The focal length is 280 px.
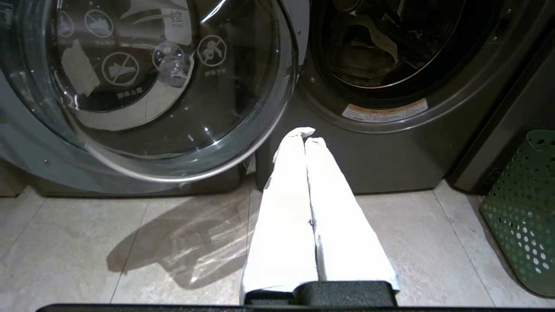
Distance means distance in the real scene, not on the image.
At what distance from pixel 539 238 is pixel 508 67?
44.4cm

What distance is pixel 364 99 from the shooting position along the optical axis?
77.9 cm

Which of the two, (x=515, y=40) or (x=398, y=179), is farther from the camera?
(x=398, y=179)

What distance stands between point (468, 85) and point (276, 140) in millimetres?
521

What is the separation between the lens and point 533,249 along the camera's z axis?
74.8 cm

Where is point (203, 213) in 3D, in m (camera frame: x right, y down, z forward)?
(-0.240, 0.181, 0.947)

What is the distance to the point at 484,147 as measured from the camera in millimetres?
897

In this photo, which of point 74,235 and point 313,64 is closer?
point 313,64

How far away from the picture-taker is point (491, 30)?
2.157ft

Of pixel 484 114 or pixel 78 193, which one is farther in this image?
pixel 78 193

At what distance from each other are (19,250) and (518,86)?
147.6 centimetres

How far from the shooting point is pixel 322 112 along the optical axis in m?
0.771

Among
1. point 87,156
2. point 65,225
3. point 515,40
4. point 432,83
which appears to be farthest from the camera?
point 65,225

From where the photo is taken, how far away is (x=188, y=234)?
0.892 metres

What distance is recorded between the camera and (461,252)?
0.869m

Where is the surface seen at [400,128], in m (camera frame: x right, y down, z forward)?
(0.349, -0.085, 0.807)

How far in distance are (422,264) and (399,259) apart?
64 mm

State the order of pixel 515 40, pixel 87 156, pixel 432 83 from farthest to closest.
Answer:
pixel 432 83 > pixel 515 40 > pixel 87 156

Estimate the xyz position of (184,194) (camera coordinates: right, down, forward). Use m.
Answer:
(-0.318, 0.123, 0.987)

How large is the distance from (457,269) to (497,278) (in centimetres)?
11.0

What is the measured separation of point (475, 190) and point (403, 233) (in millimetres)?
345

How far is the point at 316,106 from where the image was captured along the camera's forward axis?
760 mm

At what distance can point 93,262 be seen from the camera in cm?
82.0
